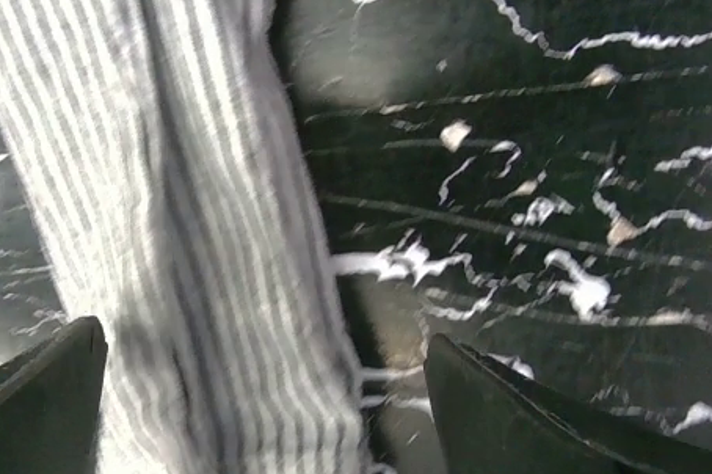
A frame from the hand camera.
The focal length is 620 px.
Which way must the cloth at (x=112, y=5) move, left or right in the image, to line up with the gripper?
Right
Assess: does a 1.1 inches forward motion of the gripper take the fingertips past the cloth at (x=112, y=5)? Yes or no?
No
